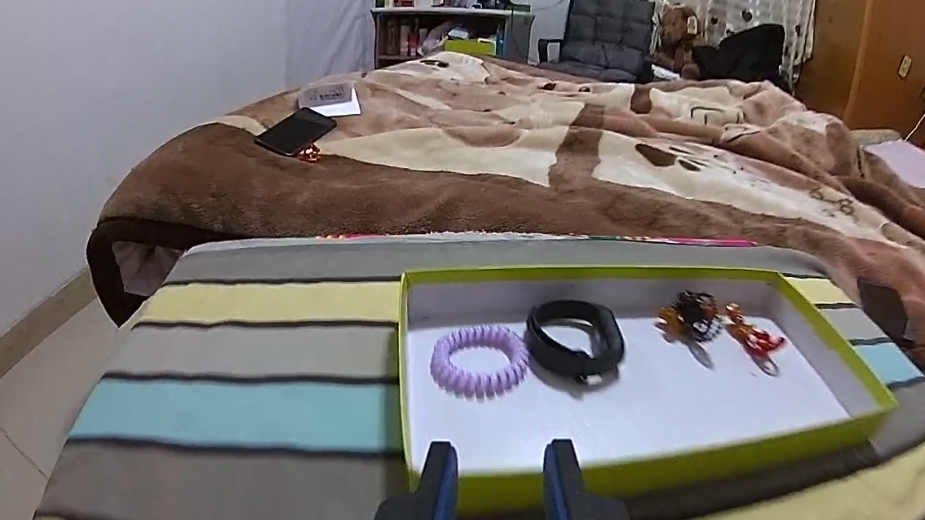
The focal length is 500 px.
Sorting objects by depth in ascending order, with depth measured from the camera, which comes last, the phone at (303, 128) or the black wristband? The phone
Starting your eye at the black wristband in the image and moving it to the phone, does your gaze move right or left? Left
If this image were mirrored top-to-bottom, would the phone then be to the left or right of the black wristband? Left
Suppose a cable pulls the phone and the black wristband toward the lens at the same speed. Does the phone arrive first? No
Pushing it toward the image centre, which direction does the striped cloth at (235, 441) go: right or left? Right
